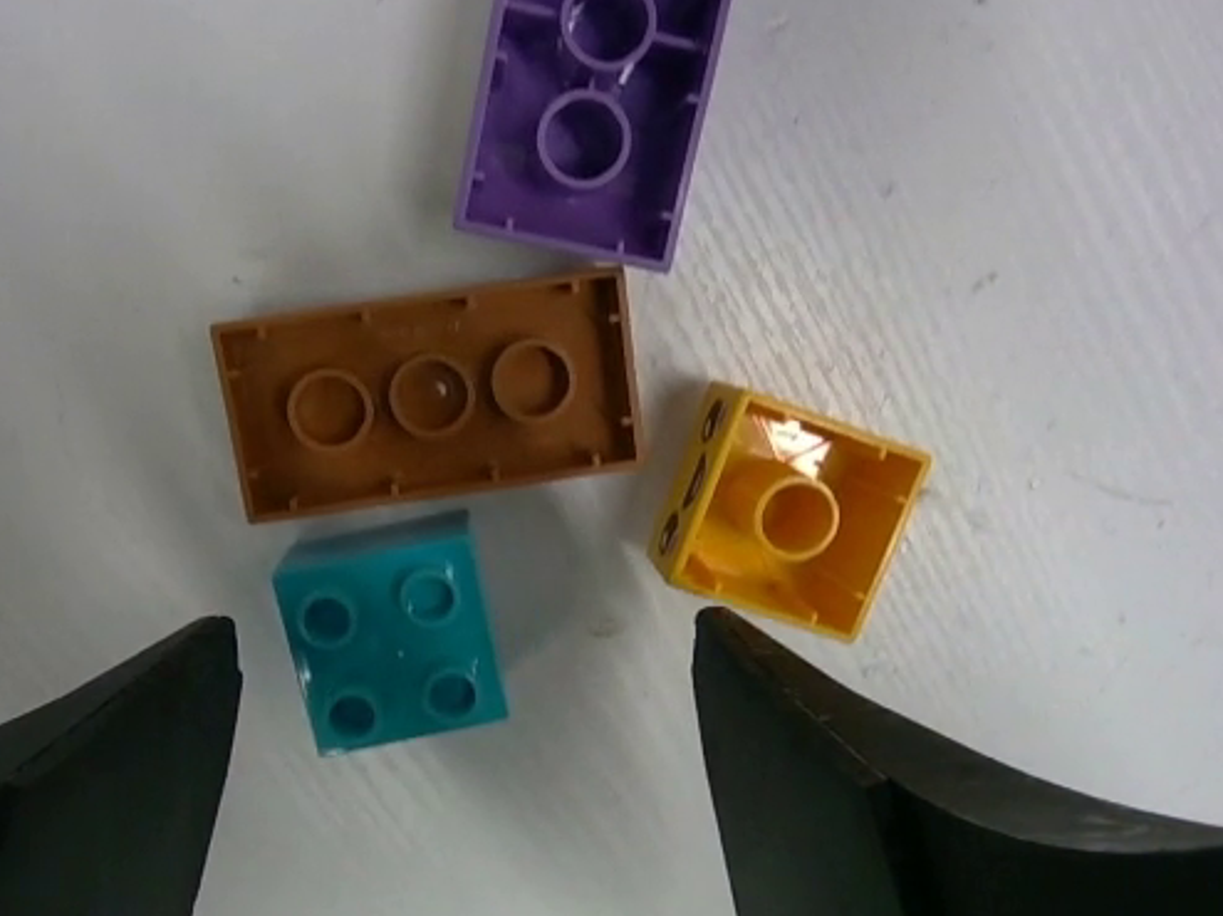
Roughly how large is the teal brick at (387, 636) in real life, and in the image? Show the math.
Actual size ≈ 3.4 cm
Edges: (366, 530), (409, 738)
Apparent size = √((409 - 366)² + (738 - 530)²) = 212 px
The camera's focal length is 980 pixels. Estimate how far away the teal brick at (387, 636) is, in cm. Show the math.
Distance from the camera = focal length · actual size / apparent size = 980 · 3.4 / 212 = 15.7 cm
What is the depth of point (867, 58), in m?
0.155
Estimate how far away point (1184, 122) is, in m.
0.159
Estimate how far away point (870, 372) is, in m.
0.166
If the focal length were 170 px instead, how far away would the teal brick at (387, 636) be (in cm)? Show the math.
Distance from the camera = focal length · actual size / apparent size = 170 · 3.4 / 212 = 2.7 cm
